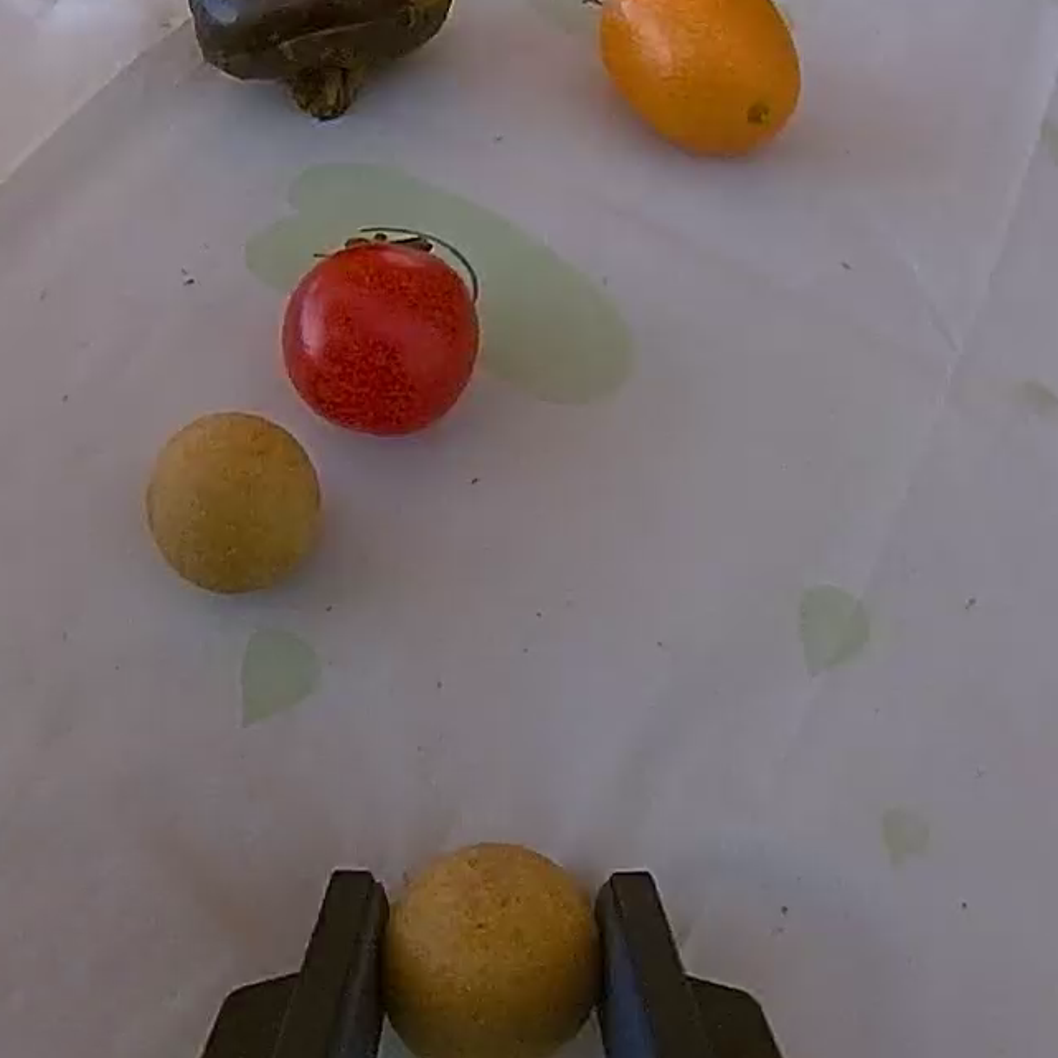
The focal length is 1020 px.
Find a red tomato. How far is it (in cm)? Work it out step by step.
Pixel: (377, 325)
Edge pixels: (283, 335), (477, 335)
Size in pixels = 477 - 283 = 194 px
Physical size ~ 2.7 cm
Depth = focal length * physical size / size in pixels = 1020 * 2.7 / 194 = 14.2 cm
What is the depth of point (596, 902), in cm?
11.7
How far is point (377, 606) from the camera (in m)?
0.139
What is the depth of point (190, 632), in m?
0.137
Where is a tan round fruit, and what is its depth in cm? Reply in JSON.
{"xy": [487, 951], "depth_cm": 10.4}
